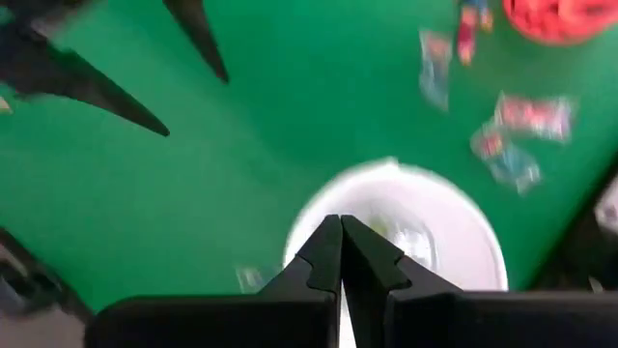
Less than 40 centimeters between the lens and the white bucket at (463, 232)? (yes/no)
yes
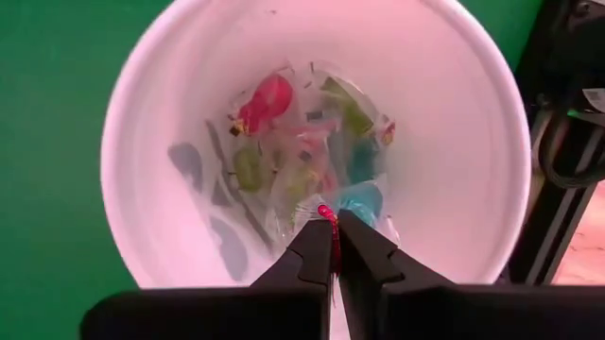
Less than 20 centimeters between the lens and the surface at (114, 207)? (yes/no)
yes
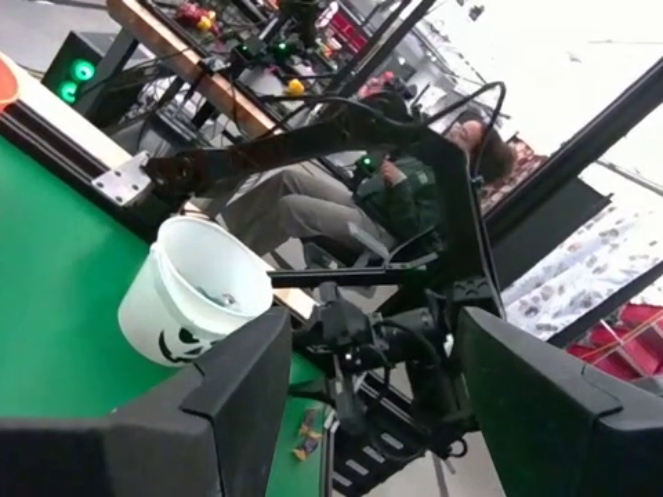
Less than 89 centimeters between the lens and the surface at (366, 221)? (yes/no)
no
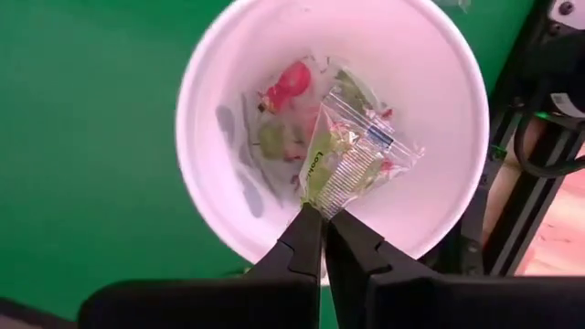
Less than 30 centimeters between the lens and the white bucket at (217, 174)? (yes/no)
yes
